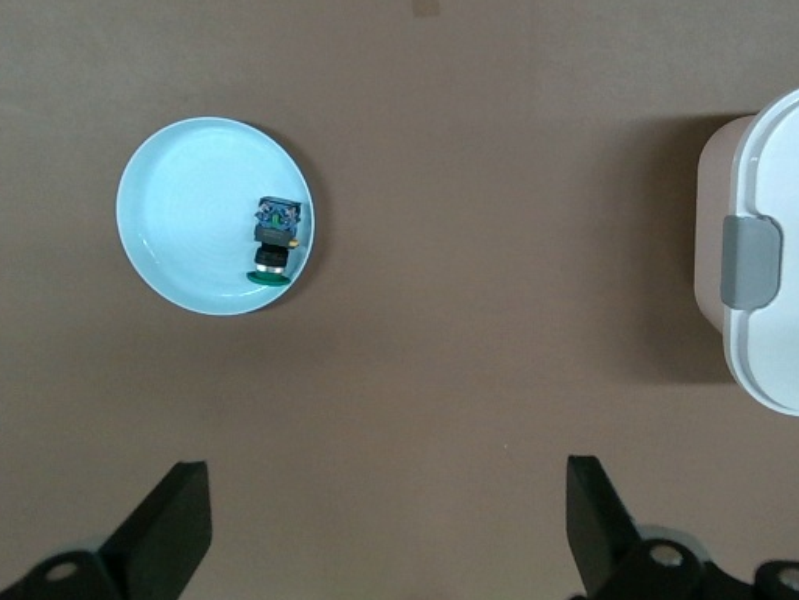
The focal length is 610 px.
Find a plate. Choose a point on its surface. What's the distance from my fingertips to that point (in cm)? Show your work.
Where the fingertips would meet: pixel (392, 468), depth ~ 16.4 cm
Plate: pixel (195, 183), depth ~ 56.2 cm
Forward = object depth - fingertip depth = 56.2 - 16.4 = 39.8 cm
Right of the fingertips ~ -20.9 cm
Down from the fingertips ~ -11.6 cm
Total distance = sqrt(forward**2 + right**2 + down**2) = sqrt(39.8**2 + (-20.9)**2 + (-11.6)**2) = 46.4 cm
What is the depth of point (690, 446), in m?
0.596
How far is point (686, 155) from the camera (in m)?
0.546
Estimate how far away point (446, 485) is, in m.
0.612
